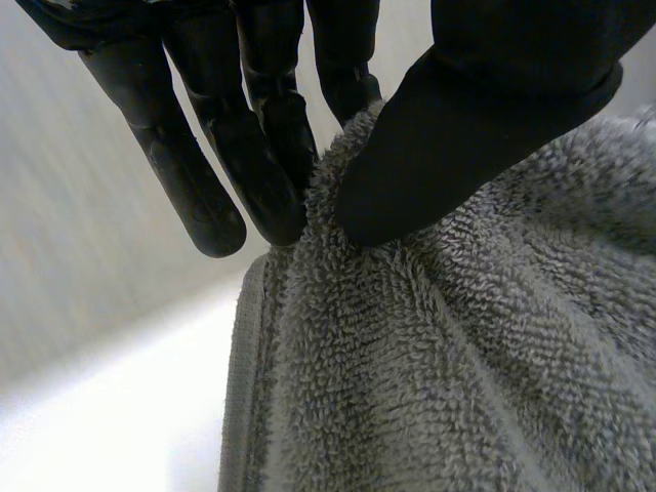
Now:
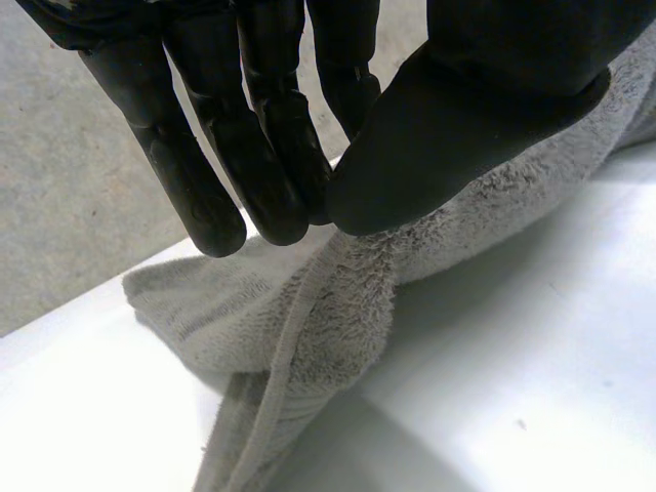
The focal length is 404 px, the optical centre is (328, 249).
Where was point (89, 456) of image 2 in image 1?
out of view
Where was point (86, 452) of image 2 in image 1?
out of view
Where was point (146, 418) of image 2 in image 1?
out of view
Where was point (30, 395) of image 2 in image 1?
out of view
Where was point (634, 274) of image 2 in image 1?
out of view
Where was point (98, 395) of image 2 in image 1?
out of view
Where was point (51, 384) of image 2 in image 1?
out of view
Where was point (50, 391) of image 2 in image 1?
out of view
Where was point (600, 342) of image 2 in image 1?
out of view
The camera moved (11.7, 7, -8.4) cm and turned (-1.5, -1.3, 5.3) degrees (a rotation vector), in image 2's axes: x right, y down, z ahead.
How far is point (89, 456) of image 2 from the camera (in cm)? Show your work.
Match in image 1: out of view, so can't triangulate
Depth by eye ≈ 29.5 cm
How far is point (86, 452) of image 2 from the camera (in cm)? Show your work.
Match in image 1: out of view, so can't triangulate
Depth by eye ≈ 29.9 cm
